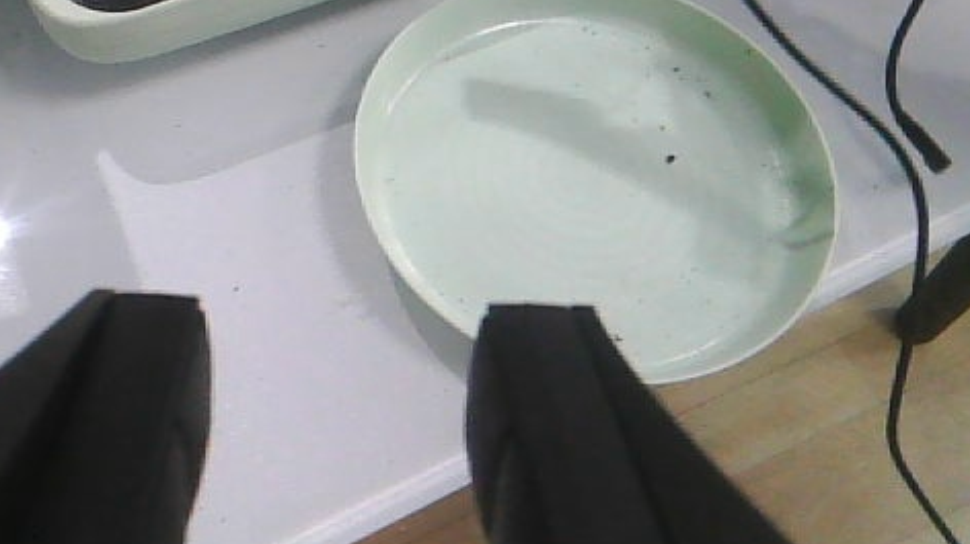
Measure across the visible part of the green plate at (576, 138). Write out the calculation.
Real size ~ 18.4 cm
Edge pixels: (361, 109), (832, 231)
Size in the image = sqrt((832 - 361)**2 + (231 - 109)**2) = 487 px
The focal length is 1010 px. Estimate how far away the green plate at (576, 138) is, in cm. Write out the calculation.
Depth = focal length * real size / size in the image = 1010 * 18.4 / 487 = 38.2 cm
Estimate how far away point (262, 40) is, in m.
0.443
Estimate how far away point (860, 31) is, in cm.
45.5
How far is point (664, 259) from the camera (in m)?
0.385
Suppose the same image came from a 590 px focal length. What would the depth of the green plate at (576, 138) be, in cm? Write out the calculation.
Depth = focal length * real size / size in the image = 590 * 18.4 / 487 = 22.3 cm
